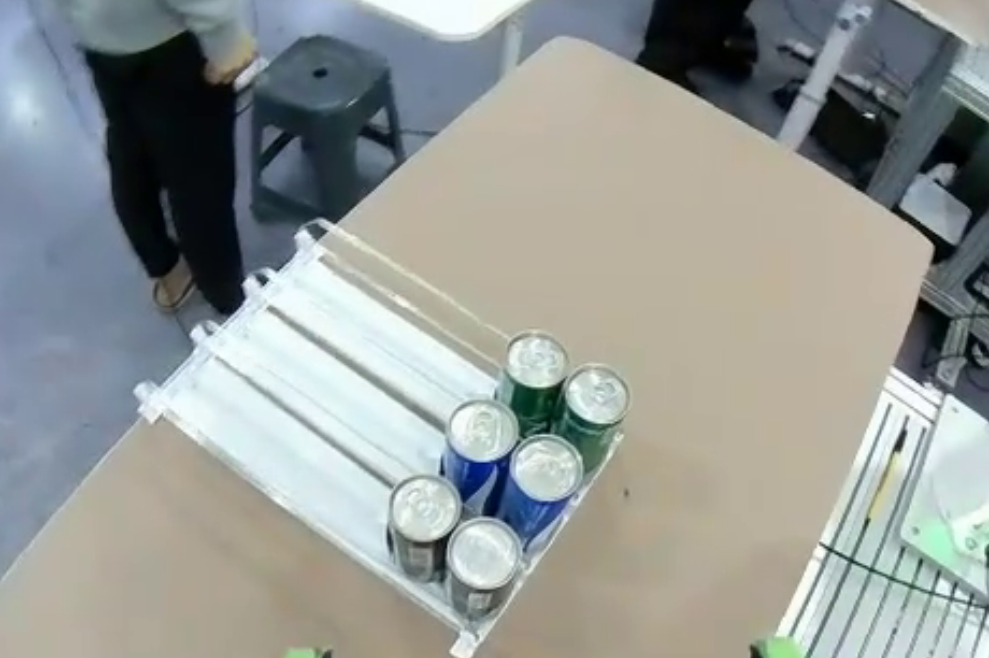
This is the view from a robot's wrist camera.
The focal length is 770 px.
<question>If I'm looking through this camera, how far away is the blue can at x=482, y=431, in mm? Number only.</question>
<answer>554</answer>
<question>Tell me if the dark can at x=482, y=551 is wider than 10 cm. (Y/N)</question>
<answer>N</answer>
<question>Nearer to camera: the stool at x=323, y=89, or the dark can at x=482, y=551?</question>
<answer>dark can</answer>
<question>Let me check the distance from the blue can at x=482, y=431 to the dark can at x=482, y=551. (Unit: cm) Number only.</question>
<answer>8.6</answer>
